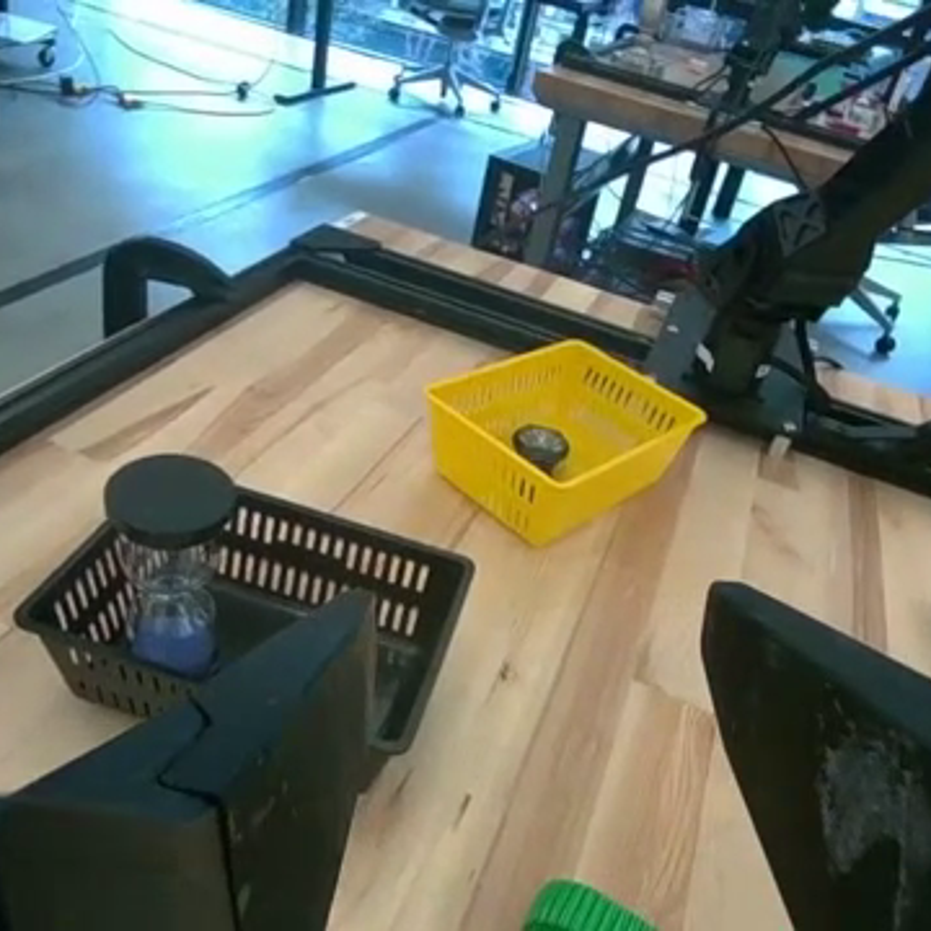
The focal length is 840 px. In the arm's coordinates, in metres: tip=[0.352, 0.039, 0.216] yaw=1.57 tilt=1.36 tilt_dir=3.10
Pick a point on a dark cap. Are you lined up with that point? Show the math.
Dark cap: at (171, 492)
Where the gripper would land if lowered vertically: below the image
Error right in the image ≈ -0.100 m
Error up in the image ≈ 0.172 m
Image right, in the arm's axes = (cos(yaw), sin(yaw)) = (cos(1.57), sin(1.57)) = (0.001, 1.000)
Image up, in the arm's axes = (-sin(yaw), cos(yaw)) = (-1.000, 0.001)
Move = error right × image right + error up × image up = -0.100 × (0.001, 1.000) + 0.172 × (-1.000, 0.001) = (-0.172, -0.100) m
Goal = tip + move = (0.352, 0.039) + (-0.172, -0.100) = (0.180, -0.061) m
Length of the move = √((-0.172)² + (-0.100)²) = 0.199 m
Lined up (within 0.02 m)? 0.199 ≥ 0.02, so no
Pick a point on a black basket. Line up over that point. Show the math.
Black basket: at (298, 554)
Where the gripper would land if lowered vertically: below the image
Error right in the image ≈ -0.059 m
Error up in the image ≈ 0.230 m
Image right, in the arm's axes = (cos(yaw), sin(yaw)) = (cos(1.57), sin(1.57)) = (0.001, 1.000)
Image up, in the arm's axes = (-sin(yaw), cos(yaw)) = (-1.000, 0.001)
Move = error right × image right + error up × image up = -0.059 × (0.001, 1.000) + 0.230 × (-1.000, 0.001) = (-0.230, -0.059) m
Goal = tip + move = (0.352, 0.039) + (-0.230, -0.059) = (0.122, -0.020) m
Length of the move = √((-0.230)² + (-0.059)²) = 0.237 m
Lined up before the move (within 0.02 m)? 0.237 ≥ 0.02, so no
